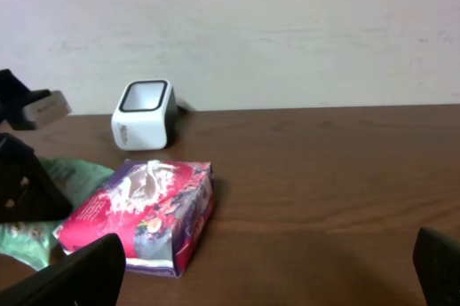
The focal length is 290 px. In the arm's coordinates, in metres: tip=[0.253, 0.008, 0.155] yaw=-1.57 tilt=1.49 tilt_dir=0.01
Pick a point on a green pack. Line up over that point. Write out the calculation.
Green pack: pixel (27, 230)
Where the gripper would land: below the image
Gap right in the image ~ -0.234 m
Gap up in the image ~ 0.133 m
Image right, in the arm's axes = (cos(yaw), sin(yaw)) = (cos(-1.57), sin(-1.57)) = (0.001, -1.000)
Image up, in the arm's axes = (-sin(yaw), cos(yaw)) = (1.000, 0.001)
Move = gap right * image right + gap up * image up = -0.234 * (0.001, -1.000) + 0.133 * (1.000, 0.001) = (0.133, 0.234) m
New position = tip + move = (0.253, 0.008) + (0.133, 0.234) = (0.386, 0.242) m
Distance to move = sqrt(0.133**2 + 0.234**2) = 0.269 m
Lined up before the move (within 0.02 m)? 0.269 >= 0.02, so no
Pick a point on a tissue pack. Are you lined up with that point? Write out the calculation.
Tissue pack: pixel (142, 215)
Where the gripper would land: below the image
Gap right in the image ~ -0.120 m
Gap up in the image ~ 0.136 m
Image right, in the arm's axes = (cos(yaw), sin(yaw)) = (cos(-1.57), sin(-1.57)) = (0.001, -1.000)
Image up, in the arm's axes = (-sin(yaw), cos(yaw)) = (1.000, 0.001)
Move = gap right * image right + gap up * image up = -0.120 * (0.001, -1.000) + 0.136 * (1.000, 0.001) = (0.136, 0.120) m
New position = tip + move = (0.253, 0.008) + (0.136, 0.120) = (0.389, 0.128) m
Distance to move = sqrt(0.136**2 + 0.120**2) = 0.181 m
Lined up (within 0.02 m)? 0.181 >= 0.02, so no
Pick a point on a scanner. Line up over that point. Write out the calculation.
Scanner: pixel (144, 112)
Where the gripper would land: below the image
Gap right in the image ~ -0.199 m
Gap up in the image ~ 0.361 m
Image right, in the arm's axes = (cos(yaw), sin(yaw)) = (cos(-1.57), sin(-1.57)) = (0.001, -1.000)
Image up, in the arm's axes = (-sin(yaw), cos(yaw)) = (1.000, 0.001)
Move = gap right * image right + gap up * image up = -0.199 * (0.001, -1.000) + 0.361 * (1.000, 0.001) = (0.361, 0.199) m
New position = tip + move = (0.253, 0.008) + (0.361, 0.199) = (0.614, 0.207) m
Distance to move = sqrt(0.361**2 + 0.199**2) = 0.412 m
Lined up before the move (within 0.02 m)? 0.412 >= 0.02, so no
